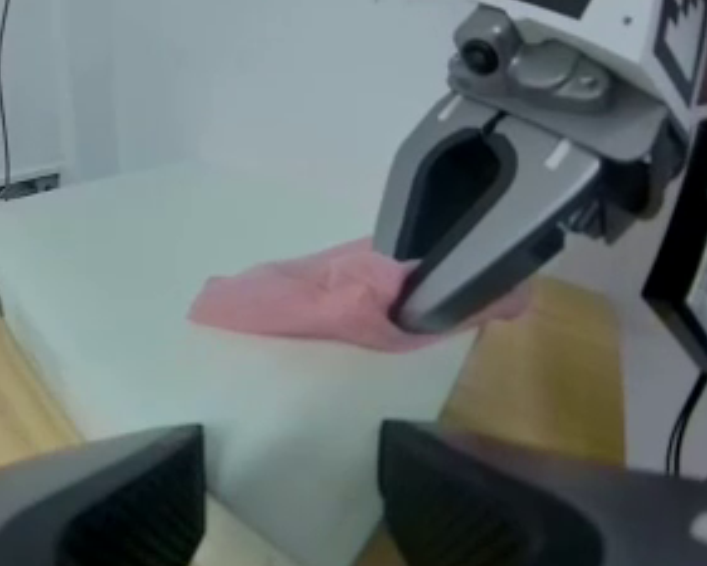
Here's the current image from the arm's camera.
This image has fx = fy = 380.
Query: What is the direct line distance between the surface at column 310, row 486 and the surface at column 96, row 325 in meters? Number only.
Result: 0.110
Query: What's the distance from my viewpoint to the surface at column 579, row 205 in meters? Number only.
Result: 0.131
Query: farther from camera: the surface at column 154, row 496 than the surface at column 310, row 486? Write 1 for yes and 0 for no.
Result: 0
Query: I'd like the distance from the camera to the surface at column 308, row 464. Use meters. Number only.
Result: 0.113
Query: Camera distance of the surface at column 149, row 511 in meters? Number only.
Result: 0.065
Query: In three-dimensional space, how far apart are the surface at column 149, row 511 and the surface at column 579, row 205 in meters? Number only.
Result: 0.158
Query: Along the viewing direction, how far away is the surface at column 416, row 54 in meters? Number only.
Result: 0.353
